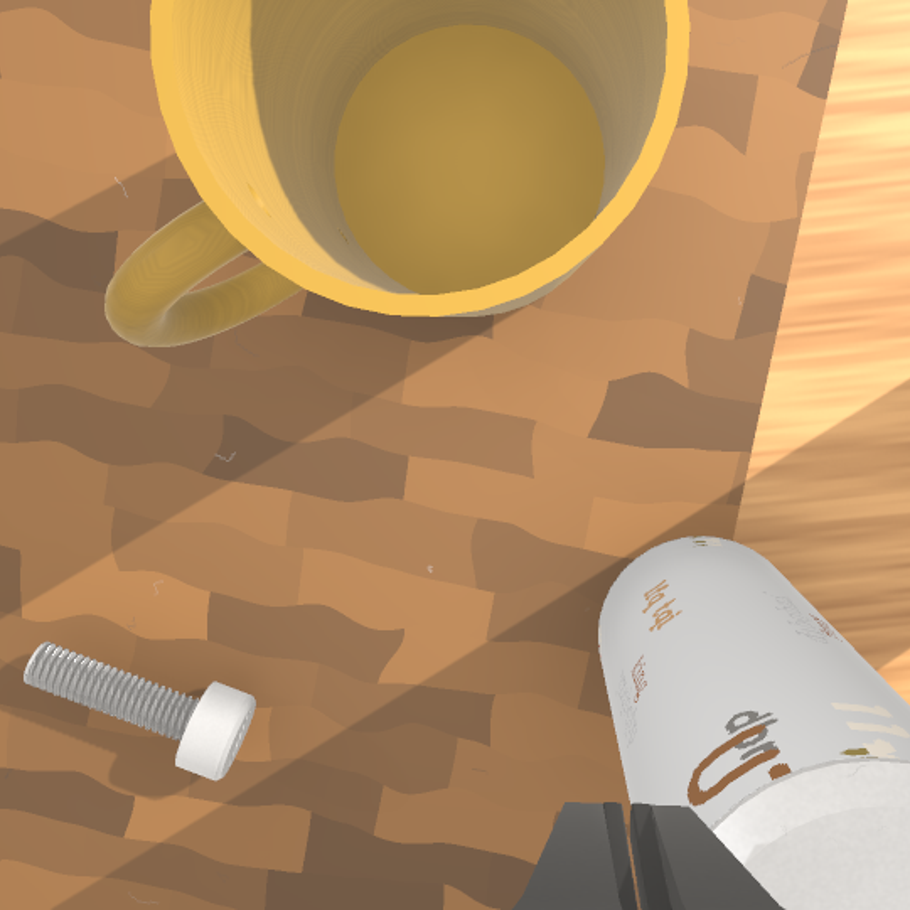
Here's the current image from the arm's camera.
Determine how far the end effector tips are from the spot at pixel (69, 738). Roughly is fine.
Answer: 0.21 m
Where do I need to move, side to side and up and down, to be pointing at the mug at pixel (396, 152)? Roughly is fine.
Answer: left: 0.05 m; up: 0.10 m
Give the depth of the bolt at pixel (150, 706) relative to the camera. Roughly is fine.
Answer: 0.24 m
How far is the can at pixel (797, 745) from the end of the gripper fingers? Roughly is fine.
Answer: 0.03 m
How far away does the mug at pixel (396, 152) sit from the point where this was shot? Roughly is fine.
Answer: 0.23 m
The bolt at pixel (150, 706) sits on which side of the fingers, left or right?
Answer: left
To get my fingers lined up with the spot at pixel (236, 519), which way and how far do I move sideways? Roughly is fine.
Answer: left: 0.09 m
